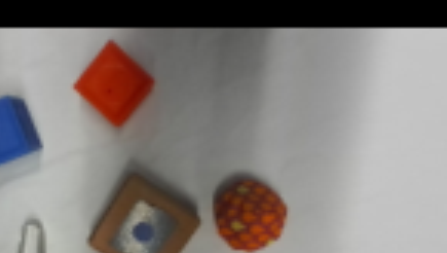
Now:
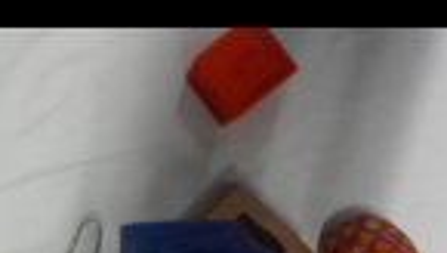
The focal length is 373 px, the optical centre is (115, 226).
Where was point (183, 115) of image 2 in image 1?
[86, 124]
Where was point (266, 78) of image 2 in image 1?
[132, 92]
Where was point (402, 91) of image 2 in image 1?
[258, 72]
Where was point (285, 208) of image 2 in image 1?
[181, 184]
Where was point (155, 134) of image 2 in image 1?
[67, 143]
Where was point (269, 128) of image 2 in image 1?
[157, 122]
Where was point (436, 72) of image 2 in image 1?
[283, 51]
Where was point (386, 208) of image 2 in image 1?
[263, 169]
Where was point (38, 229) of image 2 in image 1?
out of view
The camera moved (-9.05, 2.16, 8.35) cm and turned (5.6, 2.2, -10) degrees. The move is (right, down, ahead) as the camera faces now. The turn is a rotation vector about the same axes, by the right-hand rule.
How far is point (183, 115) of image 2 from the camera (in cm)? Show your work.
Same point in image 1: (86, 124)
Lens distortion: small
With the camera's turn undone = (86, 124) rotated by (-5.6, -2.2, 10) degrees = (87, 157)
Disparity in x = 87 - 183 = -96 px
Pixels from centre = 87 - 115 = -28 px
Depth = (focal length * move right - pixels from centre * move ahead) / disparity = (373 * (-9.05) - (-28) * 8.35) / (-96) = (-3375.65 - (-233.8)) / (-96) = -3141.85 / (-96) = 32.7 cm
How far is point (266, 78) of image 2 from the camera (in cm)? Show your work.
Same point in image 1: (132, 92)
Lens distortion: small
With the camera's turn undone = (132, 92) rotated by (-5.6, -2.2, 10) degrees = (137, 135)
Disparity in x = 137 - 266 = -129 px
Pixels from centre = 137 - 115 = 22 px
Depth = (focal length * move right - pixels from centre * move ahead) / disparity = (373 * (-9.05) - 22 * 8.35) / (-129) = (-3375.65 - 183.7) / (-129) = -3559.35 / (-129) = 27.6 cm
